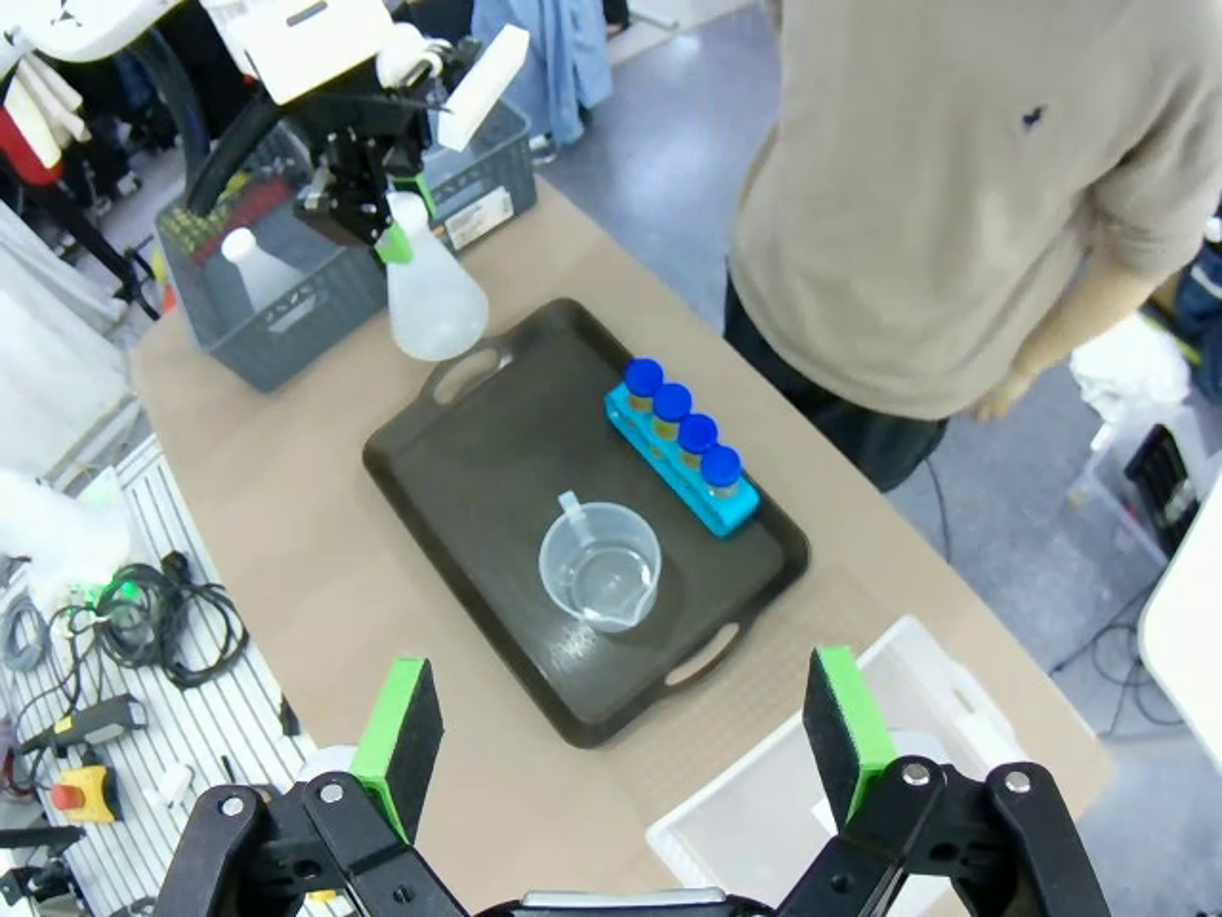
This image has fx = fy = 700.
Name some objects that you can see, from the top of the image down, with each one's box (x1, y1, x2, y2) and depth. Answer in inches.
1. gray plastic crate: [424, 101, 537, 250], 28.9 in
2. gray plastic crate: [158, 136, 388, 392], 28.1 in
3. white plastic bottle: [386, 193, 489, 361], 20.2 in
4. white plastic bottle: [221, 227, 306, 311], 28.4 in
5. dark brown tray: [365, 300, 810, 747], 27.7 in
6. blue capped vial: [624, 357, 664, 413], 23.5 in
7. blue tube rack: [605, 384, 760, 539], 24.1 in
8. blue capped vial: [653, 384, 693, 441], 23.0 in
9. blue capped vial: [678, 413, 718, 470], 22.5 in
10. blue capped vial: [701, 445, 743, 499], 22.1 in
11. clear plastic beaker: [538, 491, 663, 632], 25.7 in
12. white plastic tray: [647, 617, 1025, 917], 22.1 in

